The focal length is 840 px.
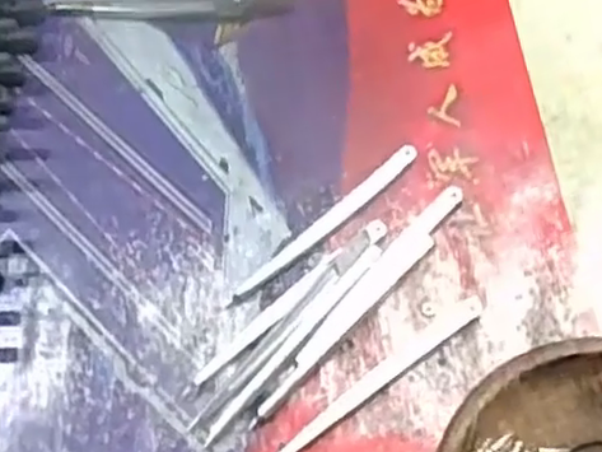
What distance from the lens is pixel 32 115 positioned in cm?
35.7

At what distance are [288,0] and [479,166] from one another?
11.6 cm

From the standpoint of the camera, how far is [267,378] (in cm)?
29.4

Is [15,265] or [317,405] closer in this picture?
[317,405]

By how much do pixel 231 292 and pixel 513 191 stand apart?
0.377 feet

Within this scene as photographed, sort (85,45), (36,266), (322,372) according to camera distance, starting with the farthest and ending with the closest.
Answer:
(85,45) > (36,266) > (322,372)

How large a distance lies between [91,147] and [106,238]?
0.044 meters

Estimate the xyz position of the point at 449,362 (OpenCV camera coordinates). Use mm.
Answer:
(53, 48, 294)

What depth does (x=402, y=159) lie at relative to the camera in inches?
12.97

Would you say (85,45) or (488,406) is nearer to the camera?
(488,406)

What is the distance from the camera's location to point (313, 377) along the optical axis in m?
0.295

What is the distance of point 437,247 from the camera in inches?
12.39

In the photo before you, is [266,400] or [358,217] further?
[358,217]

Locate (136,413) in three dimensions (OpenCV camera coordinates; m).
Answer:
(-0.058, 0.066, 0.296)

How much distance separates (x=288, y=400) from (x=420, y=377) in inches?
1.85

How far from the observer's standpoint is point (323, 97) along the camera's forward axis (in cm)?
35.0

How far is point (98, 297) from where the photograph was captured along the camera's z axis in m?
0.317

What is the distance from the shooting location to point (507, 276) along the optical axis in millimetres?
305

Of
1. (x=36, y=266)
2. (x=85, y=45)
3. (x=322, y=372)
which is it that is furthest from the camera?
(x=85, y=45)

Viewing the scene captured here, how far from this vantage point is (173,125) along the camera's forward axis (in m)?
0.350

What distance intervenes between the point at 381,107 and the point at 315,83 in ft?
0.100

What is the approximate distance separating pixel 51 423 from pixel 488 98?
8.22 inches

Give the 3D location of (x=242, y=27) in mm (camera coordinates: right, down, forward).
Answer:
(-26, -87, 368)
